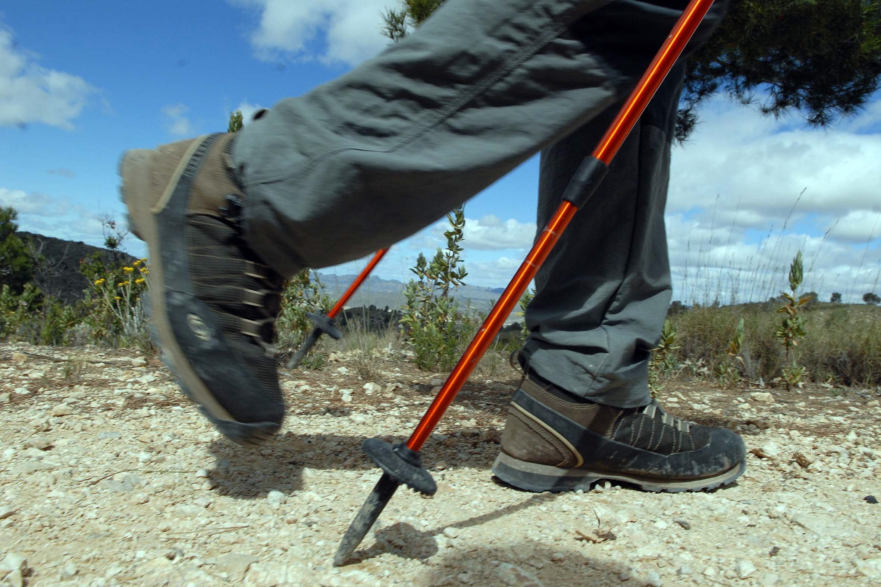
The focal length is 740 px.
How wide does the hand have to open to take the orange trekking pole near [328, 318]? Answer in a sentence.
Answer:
Measured across, the orange trekking pole near [328, 318] comes to 6.0 centimetres.
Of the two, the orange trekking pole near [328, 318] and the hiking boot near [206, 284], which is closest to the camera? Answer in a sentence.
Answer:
Of the hiking boot near [206, 284] and the orange trekking pole near [328, 318], the one nearer the lens is the hiking boot.
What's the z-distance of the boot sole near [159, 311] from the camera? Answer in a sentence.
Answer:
In camera coordinates, the boot sole near [159, 311] has a depth of 73.9 centimetres.
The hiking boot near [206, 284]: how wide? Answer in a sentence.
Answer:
The estimated width of the hiking boot near [206, 284] is 12.4 centimetres.
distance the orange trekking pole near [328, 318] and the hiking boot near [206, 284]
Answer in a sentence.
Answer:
The 3D distance between the orange trekking pole near [328, 318] and the hiking boot near [206, 284] comes to 33.2 centimetres.
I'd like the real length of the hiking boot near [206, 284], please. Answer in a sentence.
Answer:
The longest measurement of the hiking boot near [206, 284] is around 31.5 centimetres.
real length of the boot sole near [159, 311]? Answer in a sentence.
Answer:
Judging from the image, the boot sole near [159, 311] is about 31.1 centimetres long.
